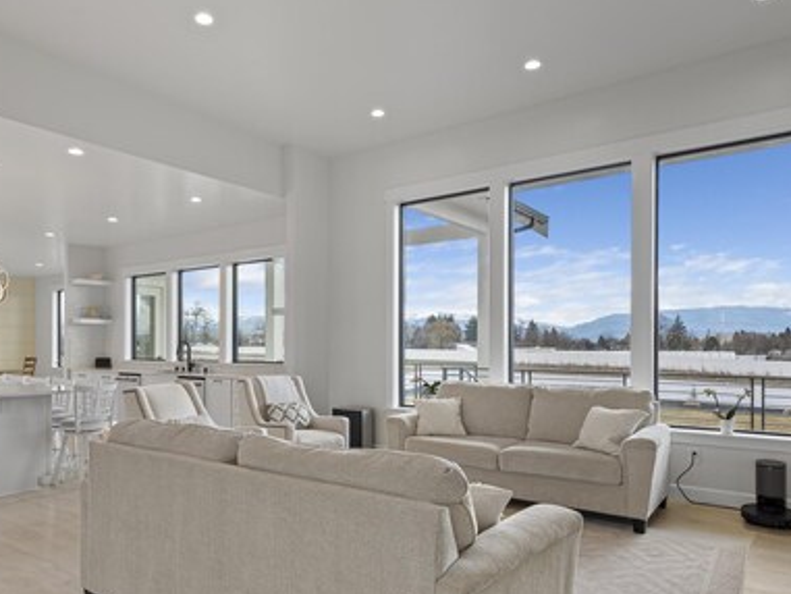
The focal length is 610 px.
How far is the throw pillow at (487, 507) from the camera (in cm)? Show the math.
Opposite edges: (482, 483), (482, 532)
Real span: about 16.1 cm
Apparent span = 532 - 483 = 49 px
Distance = focal length * real span / apparent span = 610 * 16.1 / 49 = 200.4 cm
